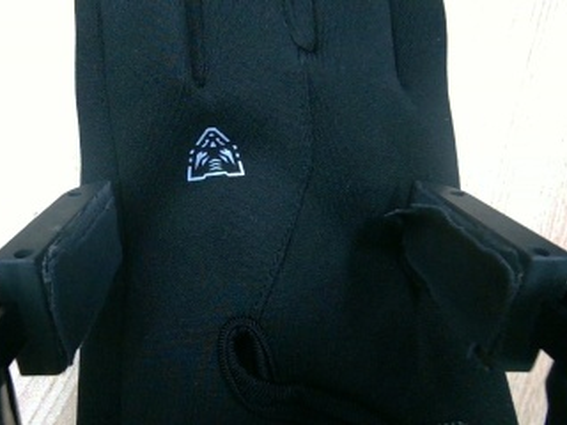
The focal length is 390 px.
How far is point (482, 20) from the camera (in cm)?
13.2
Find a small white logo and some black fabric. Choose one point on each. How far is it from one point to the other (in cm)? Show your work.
Small white logo: pixel (213, 154), depth ≈ 9.9 cm
Black fabric: pixel (302, 82), depth ≈ 10.2 cm
Difference across the image ≈ 3.1 cm
Depth difference = 10.2 − 9.9 = 0.3 cm
Total distance = √(difference across the image² + depth difference²) = √(3.1² + 0.3²) = 3.1 cm
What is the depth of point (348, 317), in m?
0.096
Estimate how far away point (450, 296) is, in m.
0.081
